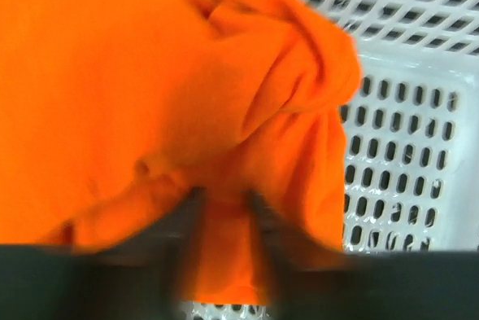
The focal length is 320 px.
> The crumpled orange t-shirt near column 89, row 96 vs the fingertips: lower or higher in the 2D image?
Higher.
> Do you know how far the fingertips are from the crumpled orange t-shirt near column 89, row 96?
Roughly 2.8 in.
